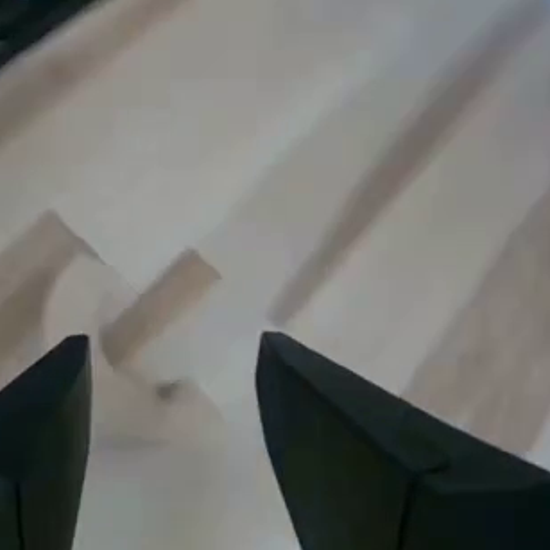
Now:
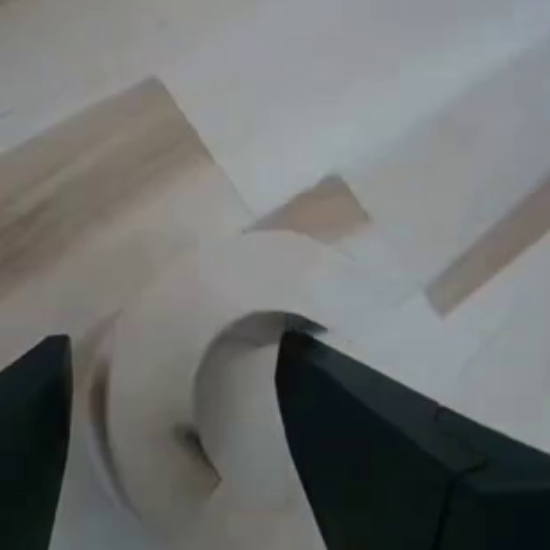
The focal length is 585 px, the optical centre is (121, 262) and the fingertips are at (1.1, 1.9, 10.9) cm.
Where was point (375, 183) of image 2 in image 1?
[219, 249]
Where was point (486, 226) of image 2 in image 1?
[303, 260]
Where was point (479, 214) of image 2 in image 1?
[296, 253]
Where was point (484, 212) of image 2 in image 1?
[300, 251]
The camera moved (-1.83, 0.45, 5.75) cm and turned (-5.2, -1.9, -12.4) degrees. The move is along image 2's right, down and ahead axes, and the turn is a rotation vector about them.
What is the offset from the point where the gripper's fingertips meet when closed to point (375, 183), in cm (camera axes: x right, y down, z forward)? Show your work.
Same point in image 1: (219, 249)
Lens distortion: small
Without the rotation = (219, 249) rotated by (5.2, 1.9, 12.4) degrees = (246, 220)
Parallax in x = 246 - 375 = -129 px
Pixels from centre = 246 - 121 = 125 px
Depth = (focal length · move right - pixels from centre · move ahead) / parallax = (585 · (-1.83) - 125 · 5.75) / (-129) = (-1070.55 - 718.75) / (-129) = -1789.3 / (-129) = 13.9 cm
Right of the camera = (x - centre x) · depth / focal length = (375 - 121) · 13.9 / 585 = 6.0 cm
Down from the camera = (y - centre y) · depth / focal length = (183 - 262) · 13.9 / 585 = -1.9 cm
From the fingertips = (right, down, depth) - fingertips = (6.0, -1.9, 13.9) - (1.1, 1.9, 10.9) = (4.9, -3.8, 3.0) cm
Between the fingers? no
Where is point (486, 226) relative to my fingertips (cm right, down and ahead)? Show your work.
Same point in image 1: (303, 260)
Lens distortion: small
Without the rotation = (303, 260) rotated by (5.2, 1.9, 12.4) degrees = (327, 249)
Parallax in x = 327 - 486 = -159 px
Pixels from centre = 327 - 121 = 206 px
Depth = (focal length · move right - pixels from centre · move ahead) / parallax = (585 · (-1.83) - 206 · 5.75) / (-159) = (-1070.55 - 1184.5) / (-159) = -2255.05 / (-159) = 14.2 cm
Right of the camera = (x - centre x) · depth / focal length = (486 - 121) · 14.2 / 585 = 8.9 cm
Down from the camera = (y - centre y) · depth / focal length = (226 - 262) · 14.2 / 585 = -0.9 cm
From the fingertips = (right, down, depth) - fingertips = (8.9, -0.9, 14.2) - (1.1, 1.9, 10.9) = (7.8, -2.8, 3.3) cm
Between the fingers? no
